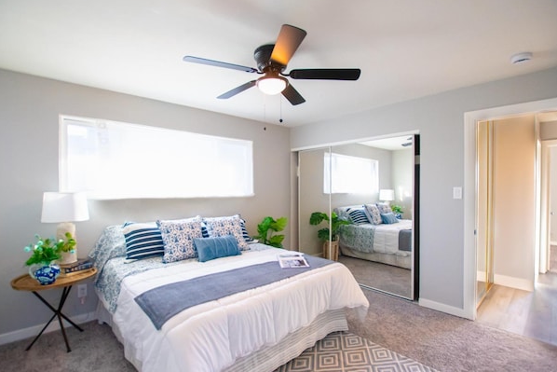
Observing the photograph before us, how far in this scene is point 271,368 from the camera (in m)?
1.89

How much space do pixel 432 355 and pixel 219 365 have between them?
1738mm

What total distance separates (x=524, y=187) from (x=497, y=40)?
253 cm

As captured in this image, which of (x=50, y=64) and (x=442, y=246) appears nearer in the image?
(x=50, y=64)

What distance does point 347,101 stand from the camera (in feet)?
10.7

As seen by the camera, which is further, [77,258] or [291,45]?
[77,258]

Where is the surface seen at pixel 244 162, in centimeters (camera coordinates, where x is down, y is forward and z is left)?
(-36, 414, 54)

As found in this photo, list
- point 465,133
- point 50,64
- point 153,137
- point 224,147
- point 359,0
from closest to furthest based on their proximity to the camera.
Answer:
point 359,0, point 50,64, point 465,133, point 153,137, point 224,147

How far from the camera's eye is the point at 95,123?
112 inches

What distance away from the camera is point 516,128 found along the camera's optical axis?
351 cm

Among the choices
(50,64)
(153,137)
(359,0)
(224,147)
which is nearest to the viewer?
(359,0)

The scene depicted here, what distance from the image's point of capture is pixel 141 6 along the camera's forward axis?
1571mm

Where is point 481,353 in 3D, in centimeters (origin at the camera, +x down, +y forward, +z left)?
(138, 211, -166)

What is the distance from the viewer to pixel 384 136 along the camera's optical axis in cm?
341

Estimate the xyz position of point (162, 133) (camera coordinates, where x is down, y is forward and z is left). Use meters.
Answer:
(-0.65, 3.30, 1.45)

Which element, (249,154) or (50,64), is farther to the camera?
(249,154)

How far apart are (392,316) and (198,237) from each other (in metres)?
2.25

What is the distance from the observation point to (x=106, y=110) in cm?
287

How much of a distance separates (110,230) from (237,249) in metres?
1.33

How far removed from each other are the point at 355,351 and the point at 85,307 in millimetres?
2702

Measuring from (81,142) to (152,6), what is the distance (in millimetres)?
1895

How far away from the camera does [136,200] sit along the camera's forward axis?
3044mm

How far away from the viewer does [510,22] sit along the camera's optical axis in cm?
169
